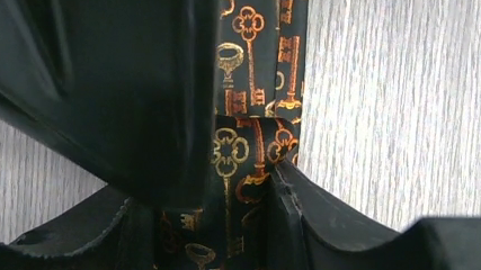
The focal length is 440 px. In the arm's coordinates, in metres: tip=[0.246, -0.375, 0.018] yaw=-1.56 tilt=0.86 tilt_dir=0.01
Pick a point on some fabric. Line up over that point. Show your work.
Fabric: pixel (210, 249)
Going straight down, the gripper lands at: (215, 154)
Gap right in the picture ≈ -0.001 m
Gap up in the picture ≈ -0.027 m
Picture right, in the arm's axes = (cos(yaw), sin(yaw)) = (cos(-1.56), sin(-1.56)) = (0.011, -1.000)
Picture up, in the arm's axes = (-sin(yaw), cos(yaw)) = (1.000, 0.011)
Move = gap right * picture right + gap up * picture up = -0.001 * (0.011, -1.000) + (-0.027) * (1.000, 0.011) = (-0.027, 0.001) m
Target = tip + move = (0.246, -0.375) + (-0.027, 0.001) = (0.219, -0.374) m
Length of the move = sqrt((-0.027)^2 + 0.001^2) = 0.027 m
Already lined up (within 0.02 m)? 0.027 >= 0.02, so no
